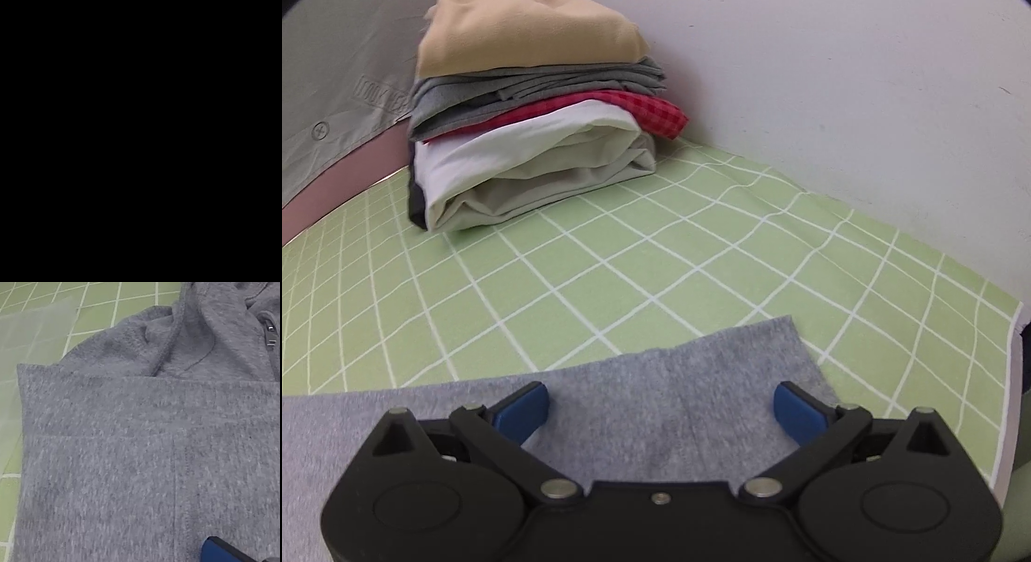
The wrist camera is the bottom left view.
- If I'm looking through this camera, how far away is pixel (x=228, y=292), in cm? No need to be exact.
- 21 centimetres
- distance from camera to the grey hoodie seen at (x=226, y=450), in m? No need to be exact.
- 0.17 metres
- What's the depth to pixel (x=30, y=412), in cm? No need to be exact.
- 20 centimetres
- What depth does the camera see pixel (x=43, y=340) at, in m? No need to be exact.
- 0.29 metres
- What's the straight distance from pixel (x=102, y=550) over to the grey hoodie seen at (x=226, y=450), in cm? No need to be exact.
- 8 centimetres
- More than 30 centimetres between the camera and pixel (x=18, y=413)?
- no
